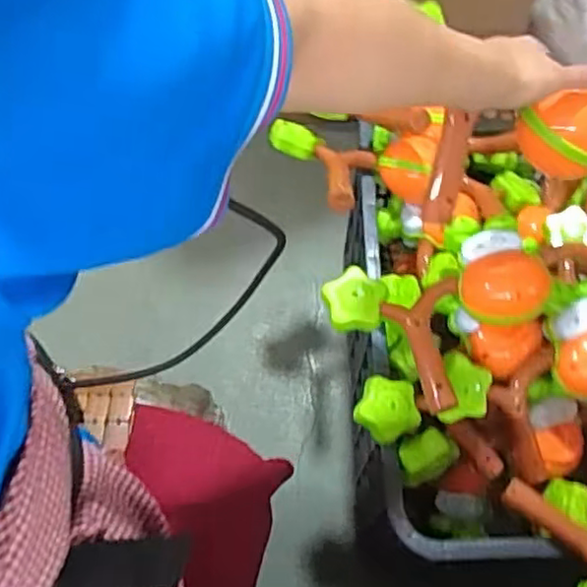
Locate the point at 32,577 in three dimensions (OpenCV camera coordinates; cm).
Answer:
(-12.1, 13.4, 32.6)

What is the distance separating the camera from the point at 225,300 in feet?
3.909

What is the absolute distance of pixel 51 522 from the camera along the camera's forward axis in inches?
13.29

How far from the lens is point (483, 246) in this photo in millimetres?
672

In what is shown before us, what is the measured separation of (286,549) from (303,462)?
0.433 feet

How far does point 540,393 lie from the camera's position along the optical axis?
70.4 cm

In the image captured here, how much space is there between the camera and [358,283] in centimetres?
68.3

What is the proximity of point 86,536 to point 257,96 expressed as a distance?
10.91 inches

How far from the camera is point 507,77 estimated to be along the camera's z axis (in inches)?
17.38

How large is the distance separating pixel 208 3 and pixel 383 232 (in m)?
0.664

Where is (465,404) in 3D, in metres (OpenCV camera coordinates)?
(0.179, 0.112, 0.662)

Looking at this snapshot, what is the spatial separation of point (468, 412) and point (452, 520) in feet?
0.760

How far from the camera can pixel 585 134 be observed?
53.2 cm

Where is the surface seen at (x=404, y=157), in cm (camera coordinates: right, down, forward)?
(14.4, -17.5, 80.8)

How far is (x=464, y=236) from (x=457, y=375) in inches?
5.91

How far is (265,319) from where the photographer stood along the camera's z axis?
116.4 cm

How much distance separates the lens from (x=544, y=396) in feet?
2.312
